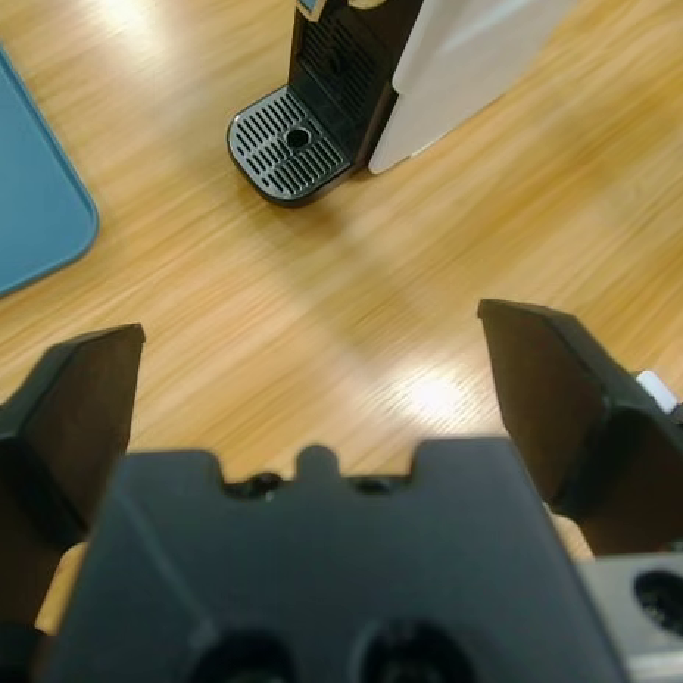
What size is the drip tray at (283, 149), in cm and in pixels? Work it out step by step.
Actual size ≈ 8.4 cm
Opposite edges: (248, 107), (317, 190)
Size in the image = √((317 - 248)² + (190 - 107)²) = 108 px
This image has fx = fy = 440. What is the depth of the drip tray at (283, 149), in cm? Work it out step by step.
Depth = focal length × actual size / size in the image = 440 × 8.4 / 108 = 34.2 cm
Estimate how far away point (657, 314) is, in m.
0.391
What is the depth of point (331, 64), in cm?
28.9
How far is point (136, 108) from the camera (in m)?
0.352
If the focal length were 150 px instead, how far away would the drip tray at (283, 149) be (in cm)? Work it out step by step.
Depth = focal length × actual size / size in the image = 150 × 8.4 / 108 = 11.7 cm
